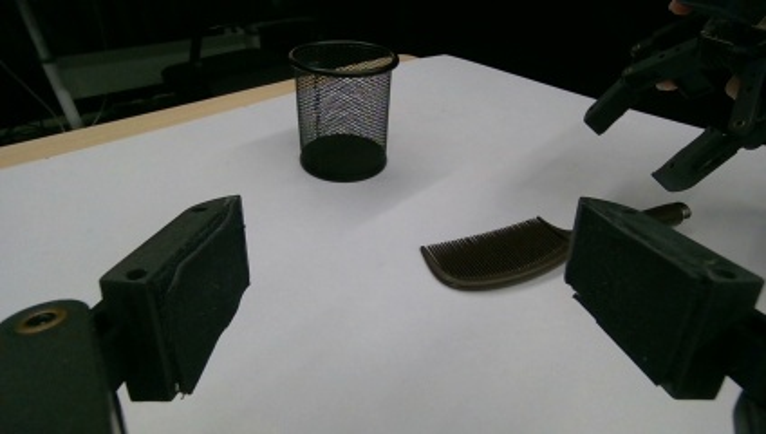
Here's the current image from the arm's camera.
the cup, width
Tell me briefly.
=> The real-world width of the cup is close to 2.9 inches.
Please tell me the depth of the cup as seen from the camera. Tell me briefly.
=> The z-distance from the camera to the cup is 13.4 inches.
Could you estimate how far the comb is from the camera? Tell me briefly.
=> The distance from the camera to the comb is 11.0 inches.
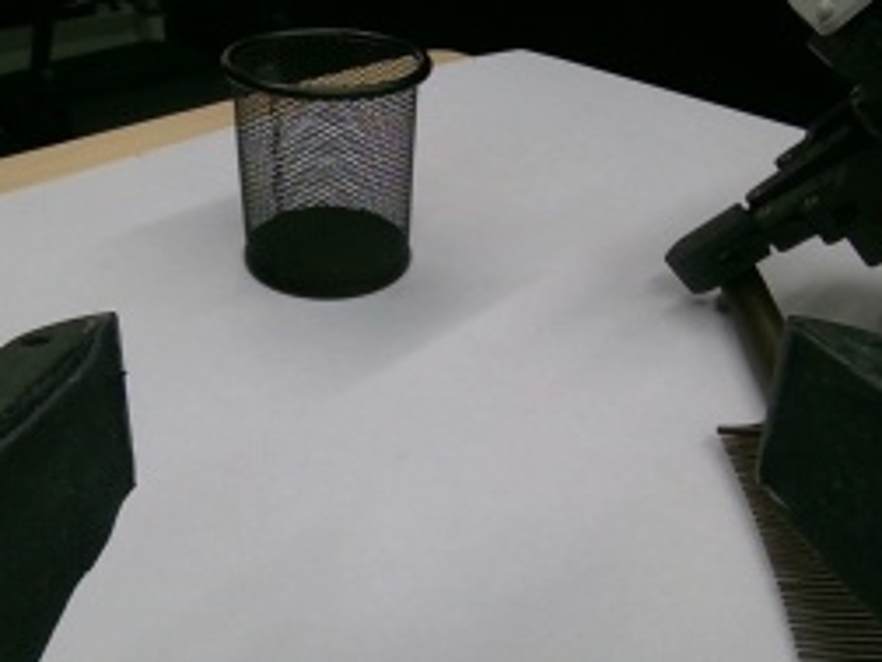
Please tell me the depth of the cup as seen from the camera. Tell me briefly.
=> The z-distance from the camera to the cup is 12.8 inches.
